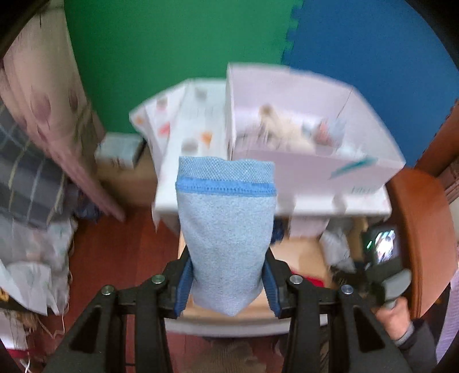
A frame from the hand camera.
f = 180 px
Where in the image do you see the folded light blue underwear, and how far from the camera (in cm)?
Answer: <225, 229>, 8.0 centimeters
